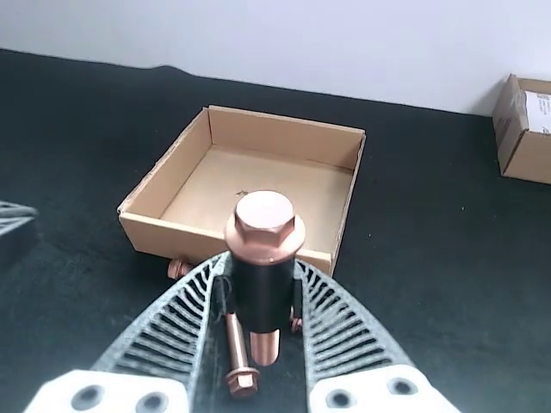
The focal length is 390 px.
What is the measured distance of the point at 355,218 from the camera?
13.12 inches

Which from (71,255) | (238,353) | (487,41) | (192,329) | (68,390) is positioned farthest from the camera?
(487,41)

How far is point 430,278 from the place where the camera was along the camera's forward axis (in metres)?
0.288

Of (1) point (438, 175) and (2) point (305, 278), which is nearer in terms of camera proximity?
(2) point (305, 278)

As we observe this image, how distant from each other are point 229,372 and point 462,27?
38.6 centimetres

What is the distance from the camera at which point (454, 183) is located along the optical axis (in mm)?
365

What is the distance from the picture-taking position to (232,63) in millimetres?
488

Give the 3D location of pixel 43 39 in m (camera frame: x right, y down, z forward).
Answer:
(-0.313, -0.222, 0.539)

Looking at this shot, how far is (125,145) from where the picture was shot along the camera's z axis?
1.337ft

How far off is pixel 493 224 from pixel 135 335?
0.321 m

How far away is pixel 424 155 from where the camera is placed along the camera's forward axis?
39.7cm

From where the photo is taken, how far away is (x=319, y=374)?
8.4cm

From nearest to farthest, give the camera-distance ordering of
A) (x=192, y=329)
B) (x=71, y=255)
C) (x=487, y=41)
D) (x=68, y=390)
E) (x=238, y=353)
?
(x=68, y=390) → (x=192, y=329) → (x=238, y=353) → (x=71, y=255) → (x=487, y=41)

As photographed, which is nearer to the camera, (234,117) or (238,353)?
(238,353)

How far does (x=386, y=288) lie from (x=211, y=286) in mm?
200

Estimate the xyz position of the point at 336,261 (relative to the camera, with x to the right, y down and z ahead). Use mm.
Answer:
(49, 47, 295)

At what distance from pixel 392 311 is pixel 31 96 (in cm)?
48.1

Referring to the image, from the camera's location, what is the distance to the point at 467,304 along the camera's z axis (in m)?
0.272

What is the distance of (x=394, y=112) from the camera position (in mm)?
456

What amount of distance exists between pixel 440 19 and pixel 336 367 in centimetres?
40.9

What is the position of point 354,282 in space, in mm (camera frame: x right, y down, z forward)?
(61, 60, 286)

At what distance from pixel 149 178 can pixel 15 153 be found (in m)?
0.194

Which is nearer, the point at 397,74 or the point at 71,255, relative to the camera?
the point at 71,255
